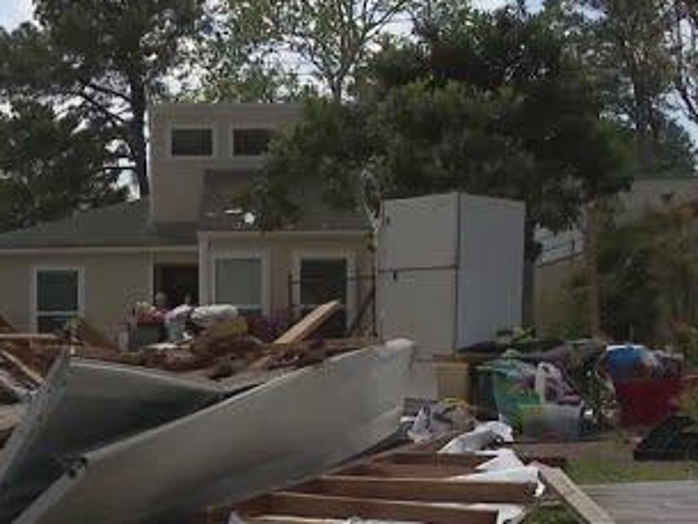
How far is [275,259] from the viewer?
25.2m

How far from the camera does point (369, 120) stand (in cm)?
2102

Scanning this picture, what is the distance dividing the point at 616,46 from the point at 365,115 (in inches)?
559

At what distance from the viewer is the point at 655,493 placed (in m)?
7.86

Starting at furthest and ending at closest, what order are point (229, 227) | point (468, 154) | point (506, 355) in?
1. point (229, 227)
2. point (468, 154)
3. point (506, 355)

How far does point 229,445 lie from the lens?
6.26 m

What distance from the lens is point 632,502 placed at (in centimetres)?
747

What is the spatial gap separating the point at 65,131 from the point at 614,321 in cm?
2863

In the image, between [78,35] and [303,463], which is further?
[78,35]

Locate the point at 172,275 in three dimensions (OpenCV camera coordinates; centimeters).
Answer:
(-397, 30, 2778)

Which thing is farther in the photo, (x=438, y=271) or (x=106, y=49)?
(x=106, y=49)

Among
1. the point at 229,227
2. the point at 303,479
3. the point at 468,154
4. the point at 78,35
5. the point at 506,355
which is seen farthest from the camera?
the point at 78,35

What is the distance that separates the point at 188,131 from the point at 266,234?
4.61 meters

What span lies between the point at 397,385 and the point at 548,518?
80.5 inches

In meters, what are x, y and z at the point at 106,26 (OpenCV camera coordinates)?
(-8.72, -8.46, 44.54)

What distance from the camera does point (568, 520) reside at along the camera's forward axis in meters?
6.89

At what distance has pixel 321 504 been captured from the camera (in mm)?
6430

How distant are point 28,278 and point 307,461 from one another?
69.6ft

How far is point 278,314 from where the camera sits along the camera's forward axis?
23842 millimetres

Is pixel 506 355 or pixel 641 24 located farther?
pixel 641 24

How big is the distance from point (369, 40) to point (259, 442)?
36365mm

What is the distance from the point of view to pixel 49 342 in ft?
39.3

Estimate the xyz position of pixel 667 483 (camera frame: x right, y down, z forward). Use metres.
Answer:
(2.08, 1.46, 8.24)
